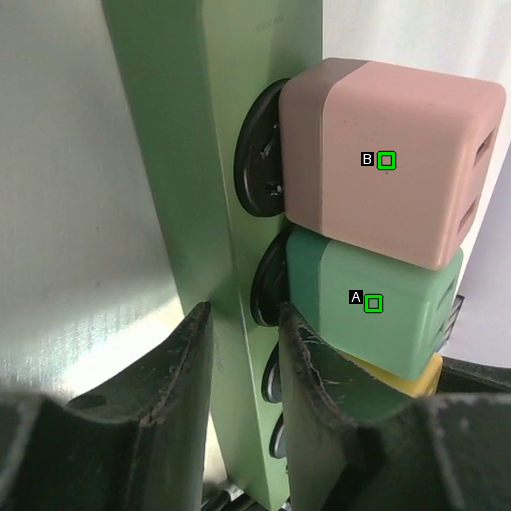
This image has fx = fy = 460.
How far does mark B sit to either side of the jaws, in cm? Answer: Roughly 3.1 cm right for mark B.
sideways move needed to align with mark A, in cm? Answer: Roughly 3.5 cm right.
